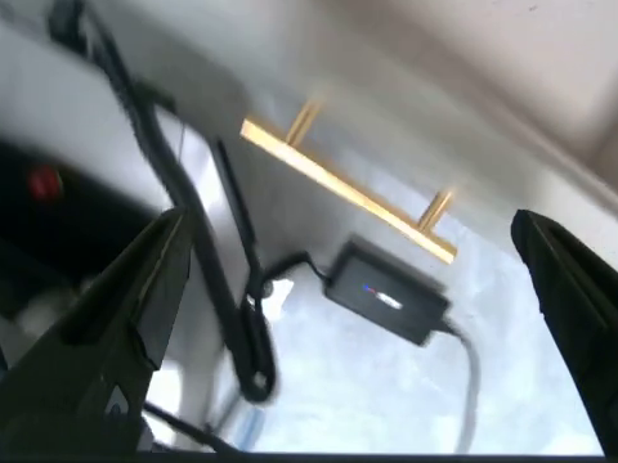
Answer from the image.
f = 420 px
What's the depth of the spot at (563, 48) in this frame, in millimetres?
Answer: 304
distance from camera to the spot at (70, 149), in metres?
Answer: 0.411
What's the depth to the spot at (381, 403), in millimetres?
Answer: 756
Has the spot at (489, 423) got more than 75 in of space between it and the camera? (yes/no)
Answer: no
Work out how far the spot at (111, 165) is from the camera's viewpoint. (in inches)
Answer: 16.3
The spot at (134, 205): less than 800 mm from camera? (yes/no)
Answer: yes
